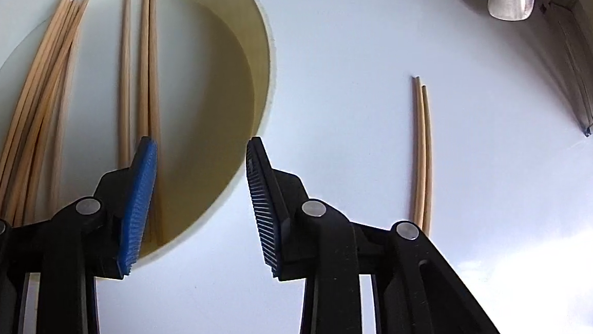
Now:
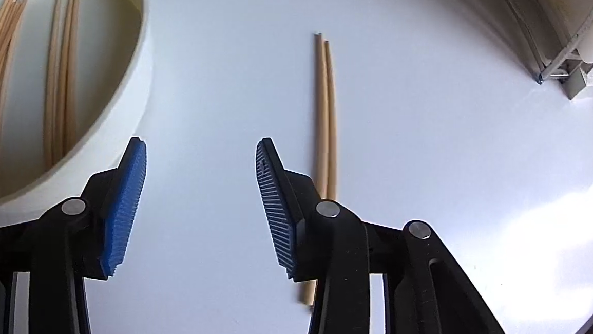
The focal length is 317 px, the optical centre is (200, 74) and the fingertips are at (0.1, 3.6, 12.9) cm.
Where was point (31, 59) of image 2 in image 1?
[97, 70]
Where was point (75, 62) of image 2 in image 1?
[156, 81]
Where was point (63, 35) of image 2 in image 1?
[137, 48]
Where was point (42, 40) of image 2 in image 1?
[111, 50]
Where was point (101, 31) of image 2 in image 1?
[186, 48]
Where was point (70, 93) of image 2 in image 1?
[153, 119]
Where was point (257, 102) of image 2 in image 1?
[354, 139]
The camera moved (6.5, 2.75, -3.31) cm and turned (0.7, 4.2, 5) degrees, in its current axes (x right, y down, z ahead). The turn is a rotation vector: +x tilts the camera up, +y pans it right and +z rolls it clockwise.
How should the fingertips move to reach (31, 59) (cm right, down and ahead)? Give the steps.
Match in image 1: (97, 70)
Lens distortion: too large to triangulate
Depth by eye ≈ 29.5 cm
Right of the camera ≈ -17.5 cm
Down from the camera ≈ -1.6 cm
From the fingertips = (right, down, depth) − fingertips = (-17.5, -1.6, 29.5) − (0.1, 3.6, 12.9) = (-17.6, -5.2, 16.6) cm
Would closing now pinch that exact spot? no
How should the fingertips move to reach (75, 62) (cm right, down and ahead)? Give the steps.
Match in image 1: (156, 81)
Lens distortion: too large to triangulate
Depth by eye ≈ 28.2 cm
Right of the camera ≈ -11.8 cm
Down from the camera ≈ -1.1 cm
From the fingertips = (right, down, depth) − fingertips = (-11.8, -1.1, 28.2) − (0.1, 3.6, 12.9) = (-11.9, -4.7, 15.3) cm
Would closing now pinch that exact spot? no
